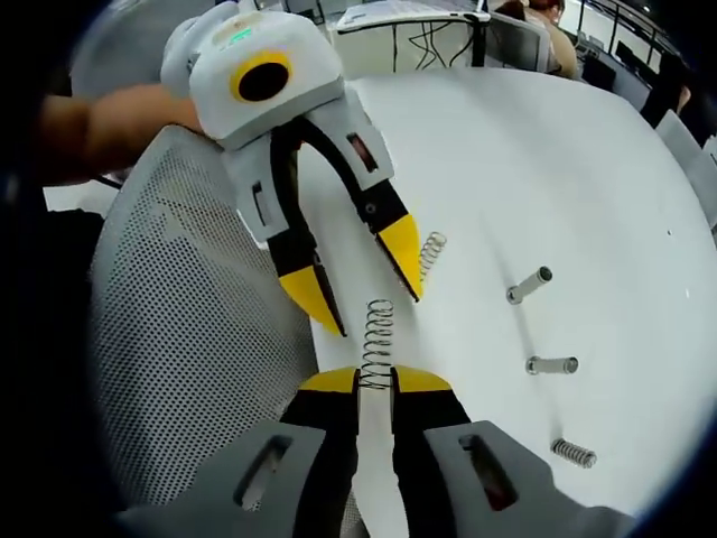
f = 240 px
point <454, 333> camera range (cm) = 17.8
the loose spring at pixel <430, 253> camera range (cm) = 20.8
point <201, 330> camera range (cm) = 14.1
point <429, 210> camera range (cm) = 22.6
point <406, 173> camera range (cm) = 24.9
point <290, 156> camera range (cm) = 13.0
